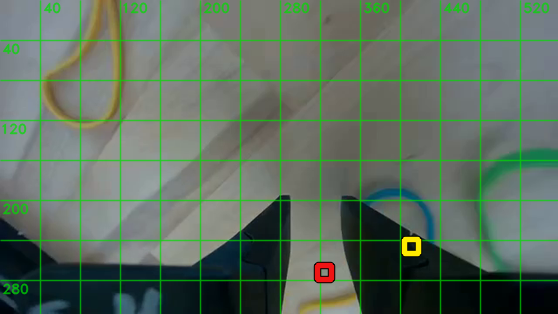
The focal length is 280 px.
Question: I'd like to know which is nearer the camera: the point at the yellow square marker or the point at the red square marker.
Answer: The point at the yellow square marker.

